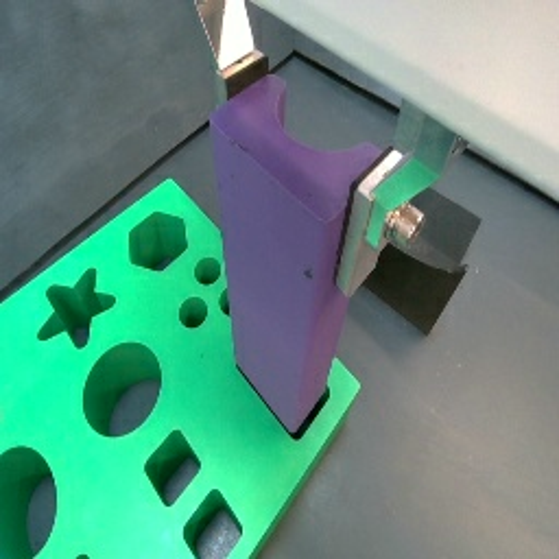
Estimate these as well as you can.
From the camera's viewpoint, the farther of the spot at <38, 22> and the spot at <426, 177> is the spot at <38, 22>.
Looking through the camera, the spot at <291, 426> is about 21.5 cm away.
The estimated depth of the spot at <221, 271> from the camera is 28.5 cm.
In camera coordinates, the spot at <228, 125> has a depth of 13.1 cm.
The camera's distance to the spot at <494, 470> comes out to 26.8 cm.
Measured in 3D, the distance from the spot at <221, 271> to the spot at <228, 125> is 16.1 cm.
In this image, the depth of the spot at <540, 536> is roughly 24.9 cm.
